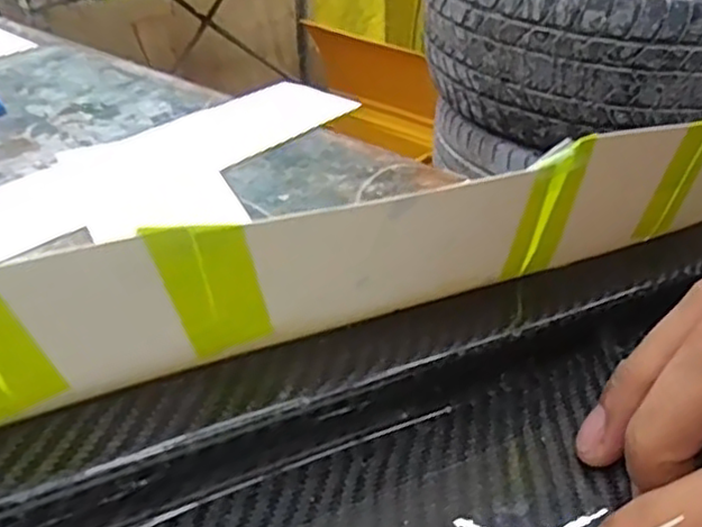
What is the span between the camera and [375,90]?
1.691 metres

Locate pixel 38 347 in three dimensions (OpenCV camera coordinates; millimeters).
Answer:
(-60, 18, 160)

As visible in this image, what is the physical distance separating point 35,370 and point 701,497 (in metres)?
0.138

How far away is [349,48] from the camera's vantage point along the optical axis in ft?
5.531

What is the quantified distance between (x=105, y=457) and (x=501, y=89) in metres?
0.947

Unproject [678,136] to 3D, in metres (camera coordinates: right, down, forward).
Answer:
(0.091, -0.035, 0.191)

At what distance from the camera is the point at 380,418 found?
19.1cm

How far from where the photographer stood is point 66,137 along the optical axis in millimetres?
424

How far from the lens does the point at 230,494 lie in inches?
6.99

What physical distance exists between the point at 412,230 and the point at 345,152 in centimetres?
23.9

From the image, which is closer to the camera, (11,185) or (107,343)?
(107,343)

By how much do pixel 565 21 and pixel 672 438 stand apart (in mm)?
879

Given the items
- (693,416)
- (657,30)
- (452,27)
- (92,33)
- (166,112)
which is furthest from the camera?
(92,33)

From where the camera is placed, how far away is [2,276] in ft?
0.484

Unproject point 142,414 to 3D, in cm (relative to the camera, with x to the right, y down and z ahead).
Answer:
(-4.4, 3.4, 17.1)

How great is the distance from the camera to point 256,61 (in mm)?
1921

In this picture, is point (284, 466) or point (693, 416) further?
point (284, 466)

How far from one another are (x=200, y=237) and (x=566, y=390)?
111mm

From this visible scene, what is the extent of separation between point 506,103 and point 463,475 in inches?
36.11

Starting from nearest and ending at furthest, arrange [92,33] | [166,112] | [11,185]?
[11,185], [166,112], [92,33]

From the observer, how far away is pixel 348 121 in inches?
68.18

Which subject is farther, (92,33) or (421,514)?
(92,33)

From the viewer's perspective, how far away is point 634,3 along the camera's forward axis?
0.883 m
